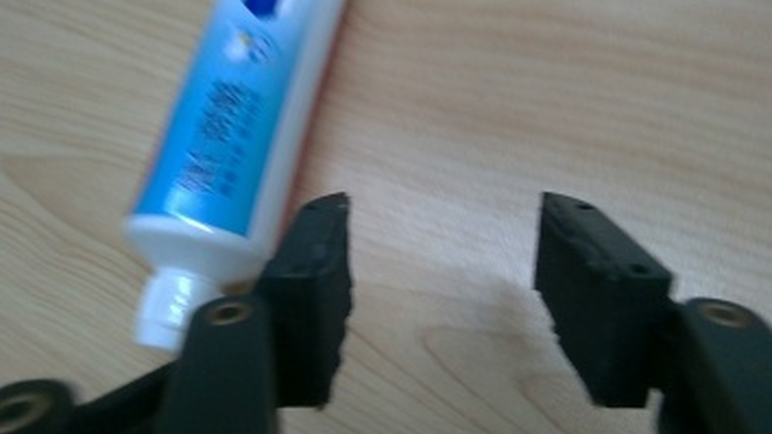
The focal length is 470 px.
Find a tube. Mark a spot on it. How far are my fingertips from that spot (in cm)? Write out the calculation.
Where the fingertips would meet: at (439, 238), depth ≈ 11.2 cm
Tube: at (240, 114), depth ≈ 12.2 cm
Forward = object depth - fingertip depth = 12.2 - 11.2 = 1.0 cm
Right of the fingertips ≈ -5.0 cm
Down from the fingertips ≈ -3.1 cm
Straight-line distance = sqrt(forward^2 + right^2 + down^2) = sqrt(1.0^2 + (-5.0)^2 + (-3.1)^2) = 6.0 cm
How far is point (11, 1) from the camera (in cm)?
19.3
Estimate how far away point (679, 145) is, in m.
0.147
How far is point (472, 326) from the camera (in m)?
0.132
